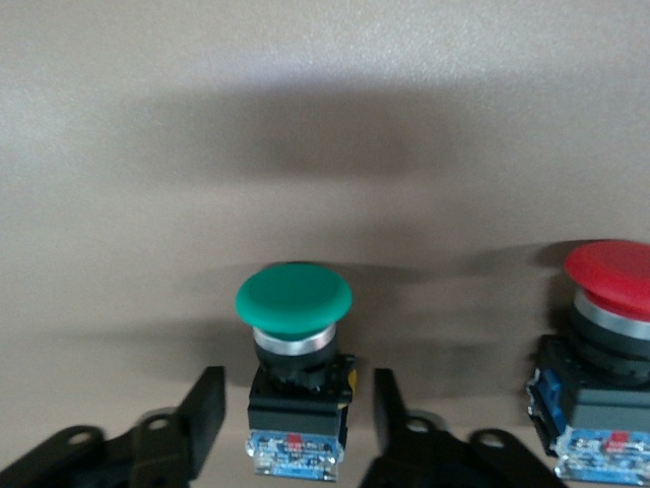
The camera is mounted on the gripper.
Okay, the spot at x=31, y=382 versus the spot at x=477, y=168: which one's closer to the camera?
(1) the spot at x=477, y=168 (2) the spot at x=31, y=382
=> (1)
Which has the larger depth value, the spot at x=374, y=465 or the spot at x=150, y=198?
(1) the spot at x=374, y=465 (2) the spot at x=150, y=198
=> (2)
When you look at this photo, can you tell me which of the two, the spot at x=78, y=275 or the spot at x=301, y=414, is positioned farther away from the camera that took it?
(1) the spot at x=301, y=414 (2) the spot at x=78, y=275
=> (2)
